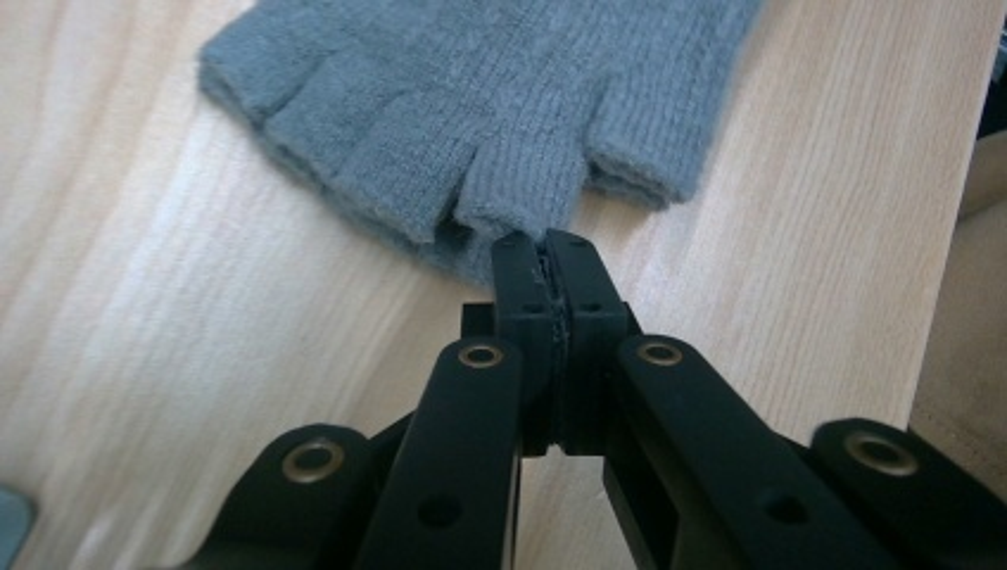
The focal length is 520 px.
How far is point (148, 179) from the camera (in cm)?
12.5
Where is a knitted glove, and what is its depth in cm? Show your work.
Position in the image: (421, 100)
Opposite edges: (262, 140), (706, 140)
Size in pixels = 706 - 262 = 444 px
Physical size: about 11.2 cm
Depth = focal length * physical size / size in pixels = 520 * 11.2 / 444 = 13.1 cm
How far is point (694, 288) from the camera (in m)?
0.137
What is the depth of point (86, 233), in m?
0.121
